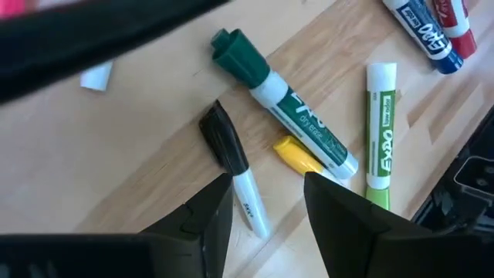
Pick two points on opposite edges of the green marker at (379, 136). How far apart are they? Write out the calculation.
Physical size ≈ 1.7 cm
Opposite edges: (368, 136), (393, 136)
Size in the image = 393 - 368 = 25 px
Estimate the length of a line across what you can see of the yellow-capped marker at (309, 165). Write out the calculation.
Physical size ≈ 1.2 cm
Opposite edges: (302, 174), (315, 160)
Size in the image = sqrt((315 - 302)^2 + (174 - 160)^2) = 19 px
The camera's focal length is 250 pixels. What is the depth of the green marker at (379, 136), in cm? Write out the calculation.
Distance = focal length * physical size / size in the image = 250 * 1.7 / 25 = 17.0 cm
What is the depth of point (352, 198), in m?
0.078
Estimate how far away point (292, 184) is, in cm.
15.9
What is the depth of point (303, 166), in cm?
14.7
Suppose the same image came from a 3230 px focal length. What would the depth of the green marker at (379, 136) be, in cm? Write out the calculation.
Distance = focal length * physical size / size in the image = 3230 * 1.7 / 25 = 219.6 cm
